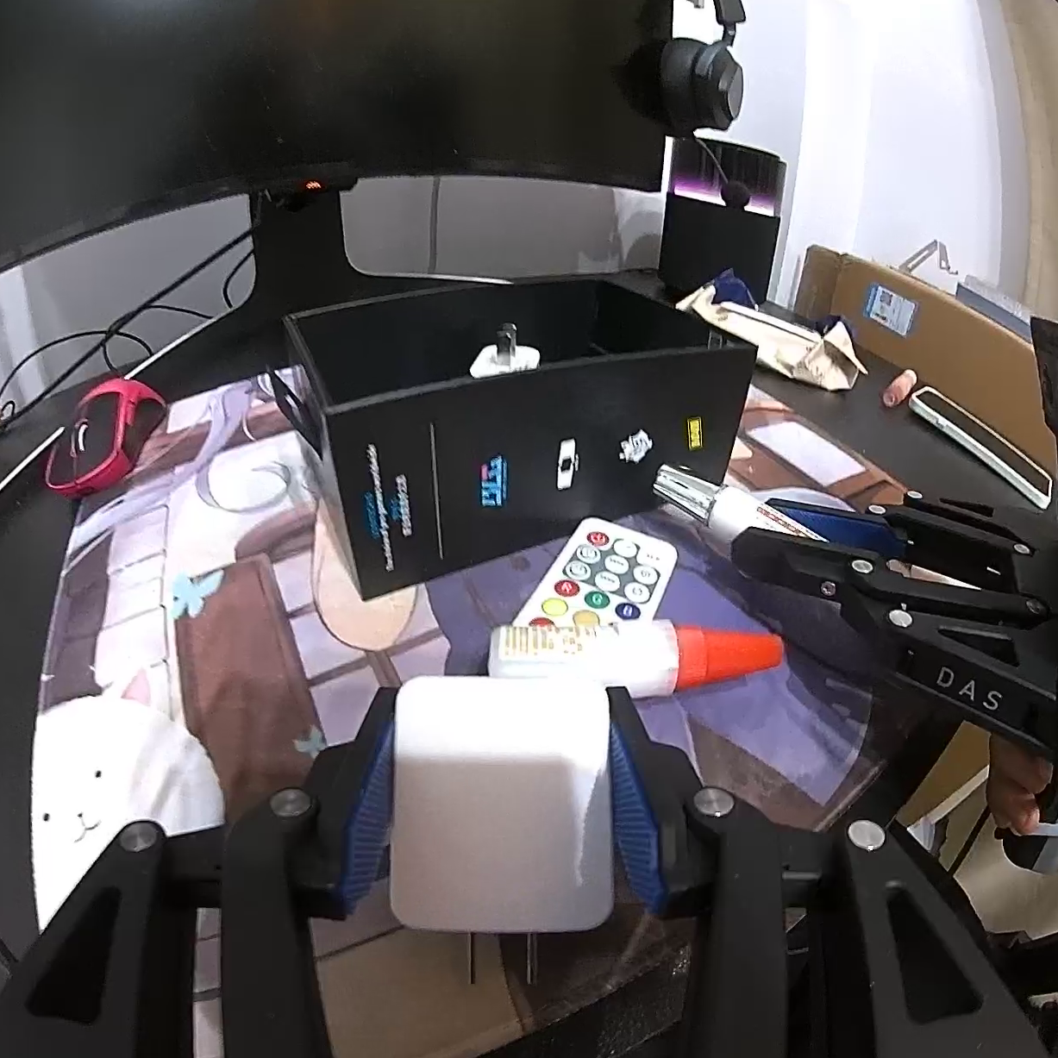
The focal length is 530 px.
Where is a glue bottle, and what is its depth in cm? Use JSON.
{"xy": [635, 656], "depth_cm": 13.1}
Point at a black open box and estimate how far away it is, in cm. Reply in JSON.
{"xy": [532, 473], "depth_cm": 17.7}
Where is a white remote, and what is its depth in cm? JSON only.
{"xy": [595, 578], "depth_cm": 18.0}
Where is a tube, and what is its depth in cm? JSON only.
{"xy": [731, 509], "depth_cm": 17.5}
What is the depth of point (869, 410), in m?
0.339
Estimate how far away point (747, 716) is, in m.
0.146
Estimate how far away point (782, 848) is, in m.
0.066
